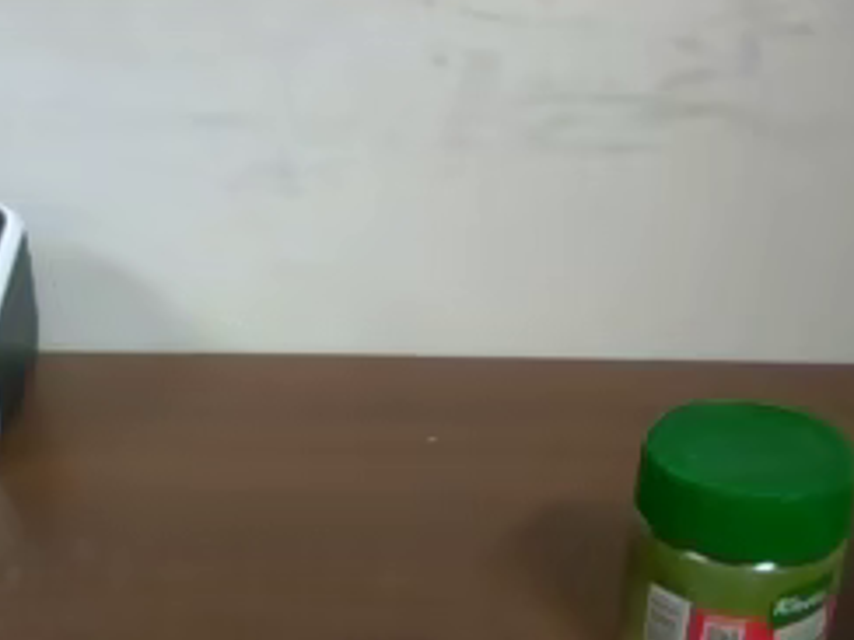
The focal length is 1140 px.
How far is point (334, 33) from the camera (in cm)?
55.4
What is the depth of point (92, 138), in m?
0.581
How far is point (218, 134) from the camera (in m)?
0.578
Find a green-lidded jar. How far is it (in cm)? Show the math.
Location: (747, 484)
Edges: (634, 540), (838, 574)
Size in pixels = √((838 − 634)² + (574 − 540)²) = 207 px
Physical size ≈ 6.2 cm
Depth = focal length × physical size ÷ size in pixels = 1140 × 6.2 ÷ 207 = 34.1 cm
